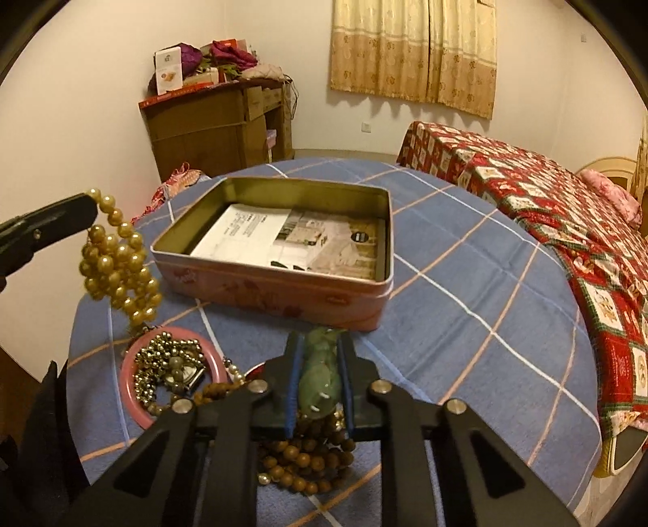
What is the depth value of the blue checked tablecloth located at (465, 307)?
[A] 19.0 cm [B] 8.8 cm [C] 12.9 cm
[A]

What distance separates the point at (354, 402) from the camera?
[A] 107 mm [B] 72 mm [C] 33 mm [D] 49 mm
[B]

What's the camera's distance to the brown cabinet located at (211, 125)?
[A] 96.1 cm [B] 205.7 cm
[A]

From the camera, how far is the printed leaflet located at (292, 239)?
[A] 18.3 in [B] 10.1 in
[B]

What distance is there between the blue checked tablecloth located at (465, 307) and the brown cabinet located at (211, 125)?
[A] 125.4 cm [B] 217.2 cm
[A]

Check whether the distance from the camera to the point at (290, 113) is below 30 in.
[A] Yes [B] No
[B]

